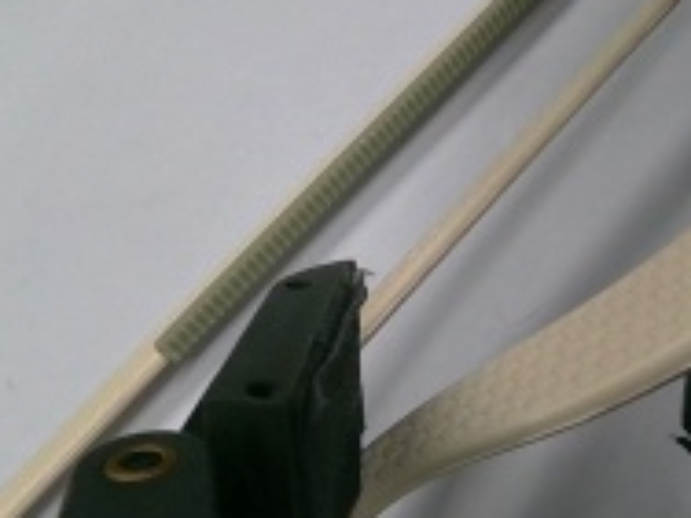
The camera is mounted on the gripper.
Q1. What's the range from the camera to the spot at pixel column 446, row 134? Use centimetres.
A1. 18.5

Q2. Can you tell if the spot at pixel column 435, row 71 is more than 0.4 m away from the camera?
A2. no

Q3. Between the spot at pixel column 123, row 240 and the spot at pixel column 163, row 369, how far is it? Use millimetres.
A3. 41

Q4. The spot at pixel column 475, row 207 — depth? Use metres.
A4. 0.170

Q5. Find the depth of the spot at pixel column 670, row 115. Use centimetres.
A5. 16.5

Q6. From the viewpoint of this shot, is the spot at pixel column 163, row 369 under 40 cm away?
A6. yes

